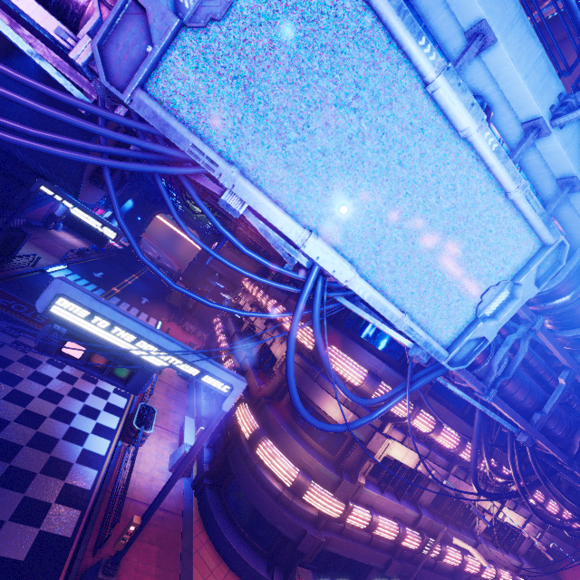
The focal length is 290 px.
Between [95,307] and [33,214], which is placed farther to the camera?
[33,214]

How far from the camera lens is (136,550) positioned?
980 cm

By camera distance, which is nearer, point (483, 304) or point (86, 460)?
point (483, 304)

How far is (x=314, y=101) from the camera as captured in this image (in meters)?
3.80

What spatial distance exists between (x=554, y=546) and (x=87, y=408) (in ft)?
92.8

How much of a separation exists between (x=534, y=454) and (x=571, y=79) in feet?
54.8

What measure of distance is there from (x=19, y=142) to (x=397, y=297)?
20.1 feet

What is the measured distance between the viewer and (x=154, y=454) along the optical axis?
14125mm

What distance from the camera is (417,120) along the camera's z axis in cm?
414

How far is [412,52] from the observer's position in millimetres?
3752

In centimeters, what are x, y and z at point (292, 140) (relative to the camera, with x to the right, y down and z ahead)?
(3, -201, 389)

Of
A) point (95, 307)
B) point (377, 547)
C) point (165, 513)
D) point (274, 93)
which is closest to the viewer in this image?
point (274, 93)

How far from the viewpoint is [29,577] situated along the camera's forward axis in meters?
7.74

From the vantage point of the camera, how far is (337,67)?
3734mm

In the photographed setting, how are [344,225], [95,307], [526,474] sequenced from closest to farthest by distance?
[344,225] → [95,307] → [526,474]

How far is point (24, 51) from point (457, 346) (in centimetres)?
864

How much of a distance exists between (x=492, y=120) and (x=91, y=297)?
9.43 meters

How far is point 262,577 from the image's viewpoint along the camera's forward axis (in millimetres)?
11234

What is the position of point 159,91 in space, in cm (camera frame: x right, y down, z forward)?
(-155, -235, 344)

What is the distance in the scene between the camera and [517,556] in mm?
17266

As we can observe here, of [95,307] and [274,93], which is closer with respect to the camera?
[274,93]

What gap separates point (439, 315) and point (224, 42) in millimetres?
5237

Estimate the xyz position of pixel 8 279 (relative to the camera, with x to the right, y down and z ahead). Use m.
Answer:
(-19.51, -0.72, 20.11)
